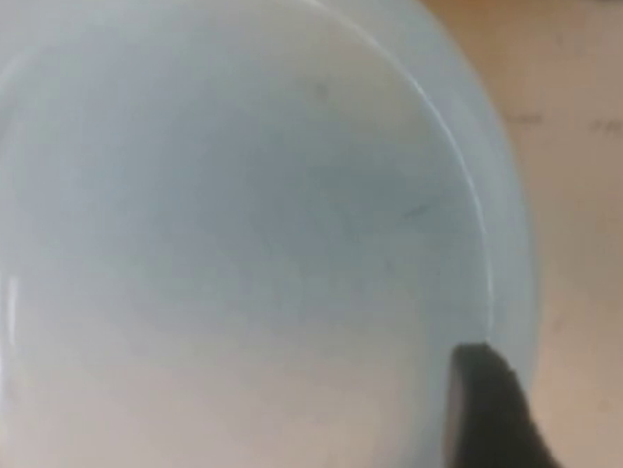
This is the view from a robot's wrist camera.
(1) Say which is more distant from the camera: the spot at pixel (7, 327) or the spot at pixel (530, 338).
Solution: the spot at pixel (7, 327)
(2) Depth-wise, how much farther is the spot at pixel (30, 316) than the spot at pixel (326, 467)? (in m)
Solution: 0.041 m
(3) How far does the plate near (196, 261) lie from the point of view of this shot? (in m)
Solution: 0.224 m
